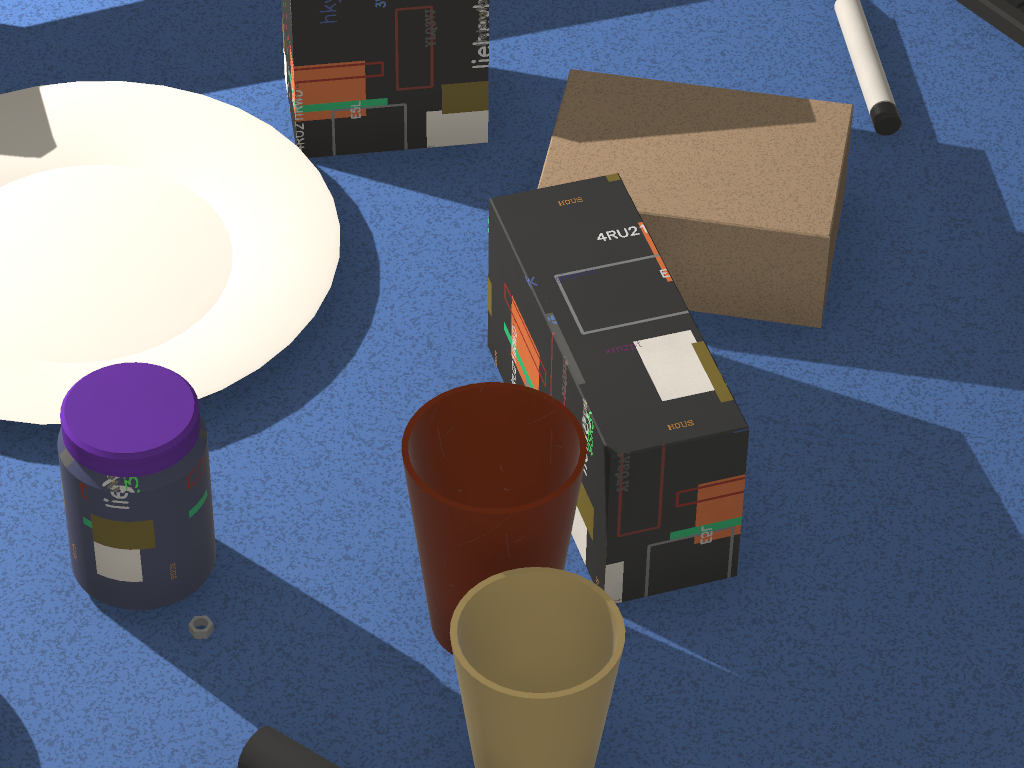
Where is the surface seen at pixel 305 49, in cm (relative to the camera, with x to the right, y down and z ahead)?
(-10.5, -17.0, 170.1)

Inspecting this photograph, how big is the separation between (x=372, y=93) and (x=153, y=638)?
0.354 metres

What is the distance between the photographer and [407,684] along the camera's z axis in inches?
58.78

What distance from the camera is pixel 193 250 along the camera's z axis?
1693mm

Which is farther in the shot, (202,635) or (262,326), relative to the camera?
(262,326)

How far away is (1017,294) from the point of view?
1.682 m

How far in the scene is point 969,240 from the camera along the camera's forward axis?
171.1cm

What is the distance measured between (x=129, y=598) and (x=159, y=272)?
22.9 centimetres

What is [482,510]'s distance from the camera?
1.416 m

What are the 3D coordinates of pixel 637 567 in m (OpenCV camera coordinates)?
(0.057, 0.083, 1.515)

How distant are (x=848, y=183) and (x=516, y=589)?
0.408m

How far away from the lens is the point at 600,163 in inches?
65.24

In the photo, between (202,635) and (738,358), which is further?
(738,358)

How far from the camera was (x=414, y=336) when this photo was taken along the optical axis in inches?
65.17

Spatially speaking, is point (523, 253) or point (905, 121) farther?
point (905, 121)

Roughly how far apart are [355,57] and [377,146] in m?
0.061

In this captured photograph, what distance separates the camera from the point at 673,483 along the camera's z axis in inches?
58.41

